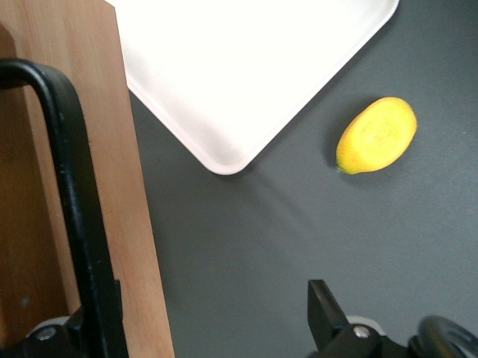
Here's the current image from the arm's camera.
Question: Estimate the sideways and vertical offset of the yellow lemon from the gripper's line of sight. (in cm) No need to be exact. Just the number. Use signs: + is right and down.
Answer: (14, -7)

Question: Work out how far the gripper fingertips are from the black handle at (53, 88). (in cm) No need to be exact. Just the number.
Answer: 11

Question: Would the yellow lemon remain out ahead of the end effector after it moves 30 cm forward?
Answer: no

